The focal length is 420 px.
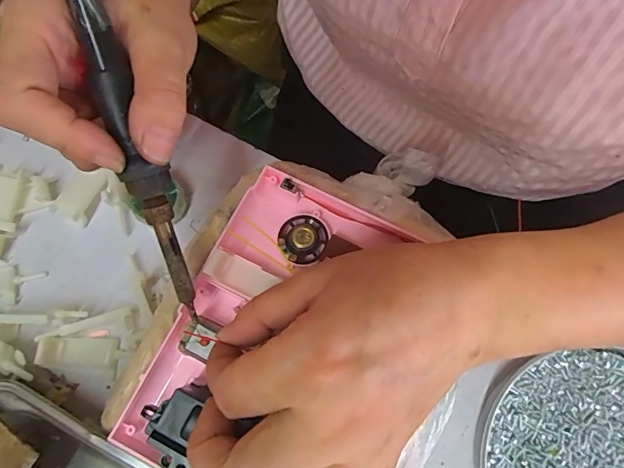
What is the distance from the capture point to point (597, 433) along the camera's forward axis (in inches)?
9.11

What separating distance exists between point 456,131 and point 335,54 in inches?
4.69

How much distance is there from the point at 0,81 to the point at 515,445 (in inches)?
11.52

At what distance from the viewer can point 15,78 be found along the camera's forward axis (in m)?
0.151

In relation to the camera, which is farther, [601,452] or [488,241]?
[601,452]

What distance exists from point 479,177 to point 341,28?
13.5 centimetres

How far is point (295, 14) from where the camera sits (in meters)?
0.334

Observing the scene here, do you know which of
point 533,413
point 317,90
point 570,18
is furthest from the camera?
point 317,90

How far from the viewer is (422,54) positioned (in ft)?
0.739

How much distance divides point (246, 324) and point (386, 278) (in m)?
0.069

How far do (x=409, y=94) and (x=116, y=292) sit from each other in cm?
22.9

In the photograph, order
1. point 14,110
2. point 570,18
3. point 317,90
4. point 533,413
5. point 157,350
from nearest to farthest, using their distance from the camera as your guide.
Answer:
1. point 14,110
2. point 570,18
3. point 157,350
4. point 533,413
5. point 317,90

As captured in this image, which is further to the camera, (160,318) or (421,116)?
(421,116)

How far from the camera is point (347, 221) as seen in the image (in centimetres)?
24.7

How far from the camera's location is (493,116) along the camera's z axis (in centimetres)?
23.0

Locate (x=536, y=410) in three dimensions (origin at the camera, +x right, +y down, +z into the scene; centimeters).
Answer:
(12.7, 10.0, 24.0)

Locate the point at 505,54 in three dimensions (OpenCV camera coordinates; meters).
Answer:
(0.090, -0.083, 0.197)

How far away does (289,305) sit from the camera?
0.187 metres

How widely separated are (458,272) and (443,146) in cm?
15.7

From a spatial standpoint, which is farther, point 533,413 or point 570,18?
point 533,413

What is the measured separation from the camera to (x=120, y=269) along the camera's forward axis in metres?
0.273

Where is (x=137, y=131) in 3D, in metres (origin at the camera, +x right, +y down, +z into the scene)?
(-0.070, -0.041, 0.170)

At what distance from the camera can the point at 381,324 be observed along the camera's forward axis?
15.5 cm
